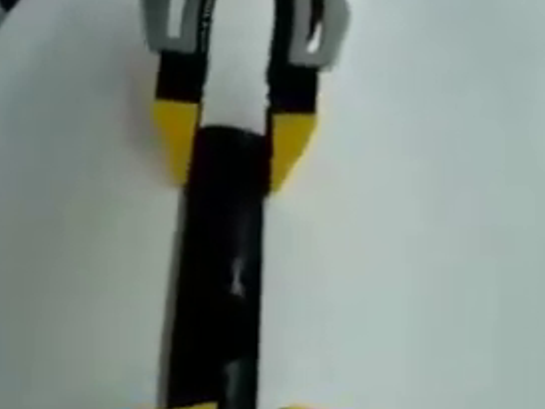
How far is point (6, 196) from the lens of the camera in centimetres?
19.2

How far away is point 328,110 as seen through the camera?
0.270 m

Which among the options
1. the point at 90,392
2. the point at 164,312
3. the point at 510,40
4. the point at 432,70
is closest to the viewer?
the point at 90,392

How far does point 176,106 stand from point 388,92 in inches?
6.81

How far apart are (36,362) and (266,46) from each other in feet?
0.810

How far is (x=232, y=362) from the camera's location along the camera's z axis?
16.5 cm

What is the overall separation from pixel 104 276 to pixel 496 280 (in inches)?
8.85

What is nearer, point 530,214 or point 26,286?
point 26,286

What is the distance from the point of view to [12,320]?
0.539ft

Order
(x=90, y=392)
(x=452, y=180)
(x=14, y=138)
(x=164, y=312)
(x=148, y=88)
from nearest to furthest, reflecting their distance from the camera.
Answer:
(x=90, y=392)
(x=164, y=312)
(x=14, y=138)
(x=148, y=88)
(x=452, y=180)

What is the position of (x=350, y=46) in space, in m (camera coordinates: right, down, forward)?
(0.062, -0.123, 0.311)

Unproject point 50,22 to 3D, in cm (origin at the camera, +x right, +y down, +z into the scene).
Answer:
(-16.2, -13.5, 26.0)

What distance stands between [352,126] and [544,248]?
16.6 cm

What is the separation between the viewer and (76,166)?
0.689ft

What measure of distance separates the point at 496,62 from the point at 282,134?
11.56 inches

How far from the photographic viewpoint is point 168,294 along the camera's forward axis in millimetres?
190

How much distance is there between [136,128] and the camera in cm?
23.0

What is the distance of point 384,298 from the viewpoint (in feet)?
0.702

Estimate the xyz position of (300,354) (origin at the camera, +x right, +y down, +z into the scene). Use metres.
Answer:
(0.014, 0.070, 0.190)

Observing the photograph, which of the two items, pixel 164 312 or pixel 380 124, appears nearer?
pixel 164 312

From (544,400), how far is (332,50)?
9.42 inches

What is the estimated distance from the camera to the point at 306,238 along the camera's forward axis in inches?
8.68
